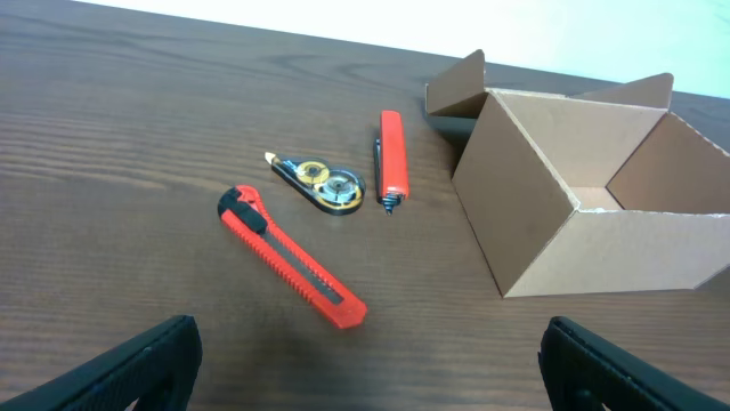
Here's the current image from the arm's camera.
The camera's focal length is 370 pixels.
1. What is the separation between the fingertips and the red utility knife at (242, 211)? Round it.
21 cm
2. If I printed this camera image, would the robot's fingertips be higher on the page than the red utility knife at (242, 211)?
no
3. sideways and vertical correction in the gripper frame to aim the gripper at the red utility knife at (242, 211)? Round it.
left 9 cm, down 5 cm
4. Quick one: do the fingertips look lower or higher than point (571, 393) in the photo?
higher
